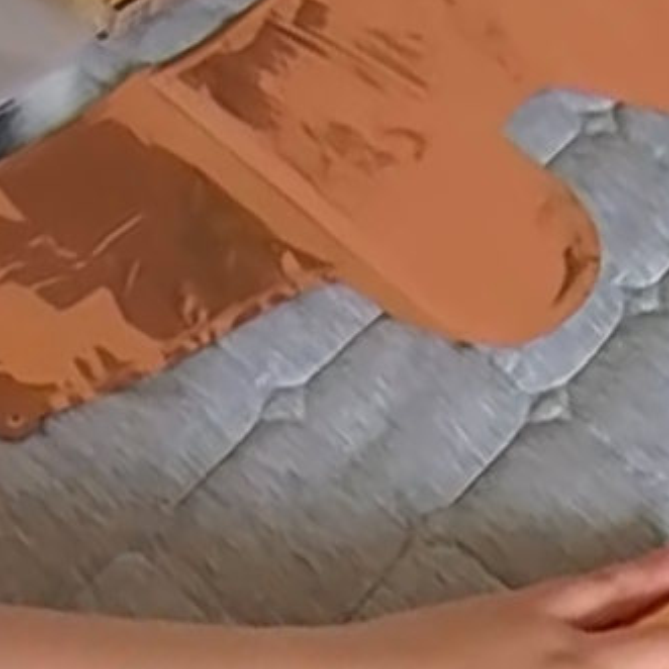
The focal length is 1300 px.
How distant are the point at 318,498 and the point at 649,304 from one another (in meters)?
0.15

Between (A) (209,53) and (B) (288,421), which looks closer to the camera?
(B) (288,421)

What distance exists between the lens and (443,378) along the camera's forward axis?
17.87 inches

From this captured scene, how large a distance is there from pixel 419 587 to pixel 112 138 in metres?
0.22

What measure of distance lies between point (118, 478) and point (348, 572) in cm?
8.0

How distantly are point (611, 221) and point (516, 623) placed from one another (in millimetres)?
182

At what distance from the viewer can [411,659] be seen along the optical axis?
35.5cm

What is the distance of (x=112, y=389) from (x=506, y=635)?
158mm

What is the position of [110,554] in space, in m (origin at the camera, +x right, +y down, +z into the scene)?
(-0.071, 0.069, 0.410)

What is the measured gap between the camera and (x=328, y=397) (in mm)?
446

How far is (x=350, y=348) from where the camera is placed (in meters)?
0.46

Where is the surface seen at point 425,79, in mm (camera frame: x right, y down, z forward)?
(38, -107, 544)

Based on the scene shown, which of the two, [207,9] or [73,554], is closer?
[73,554]

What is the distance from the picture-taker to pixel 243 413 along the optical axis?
17.27 inches

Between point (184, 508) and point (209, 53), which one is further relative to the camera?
point (209, 53)

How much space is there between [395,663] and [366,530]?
71mm

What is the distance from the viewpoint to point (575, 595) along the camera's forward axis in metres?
0.39

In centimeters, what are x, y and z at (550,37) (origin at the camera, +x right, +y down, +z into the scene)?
(9.5, -13.0, 56.6)

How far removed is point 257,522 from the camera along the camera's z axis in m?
0.42

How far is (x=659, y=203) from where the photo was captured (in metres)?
0.51

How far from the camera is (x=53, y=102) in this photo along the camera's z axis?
521 millimetres
